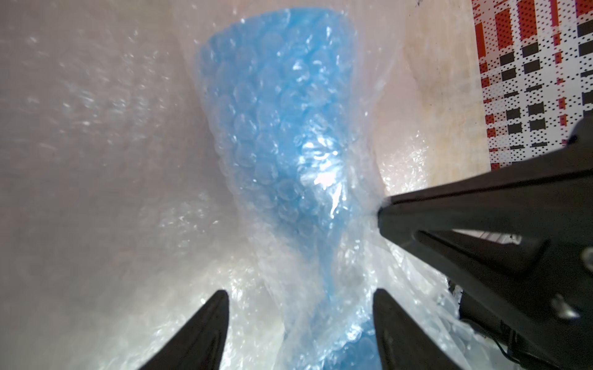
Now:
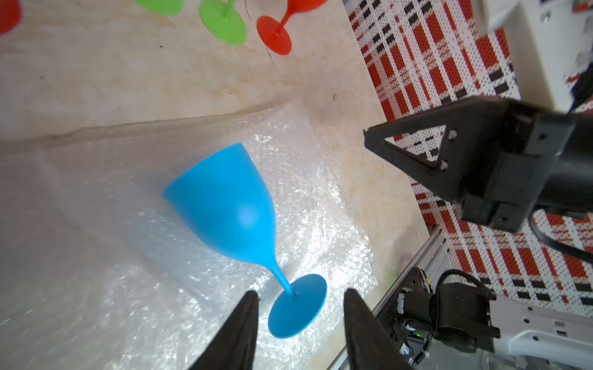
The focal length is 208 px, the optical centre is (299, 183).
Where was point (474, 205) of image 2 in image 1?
moved
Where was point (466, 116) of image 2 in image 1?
moved
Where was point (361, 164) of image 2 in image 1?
[438, 112]
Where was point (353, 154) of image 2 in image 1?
[431, 96]
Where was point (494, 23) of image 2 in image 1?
moved
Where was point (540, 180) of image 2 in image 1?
moved
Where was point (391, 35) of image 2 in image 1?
out of view
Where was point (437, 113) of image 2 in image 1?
moved
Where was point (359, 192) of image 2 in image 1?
[430, 151]
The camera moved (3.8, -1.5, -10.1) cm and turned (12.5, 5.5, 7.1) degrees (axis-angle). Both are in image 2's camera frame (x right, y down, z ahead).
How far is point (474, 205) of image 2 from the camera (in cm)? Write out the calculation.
Same point in image 1: it moved, so can't triangulate
Estimated depth ≈ 13.8 cm
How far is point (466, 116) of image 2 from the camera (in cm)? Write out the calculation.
Same point in image 1: it moved, so can't triangulate
Estimated depth ≈ 13.7 cm
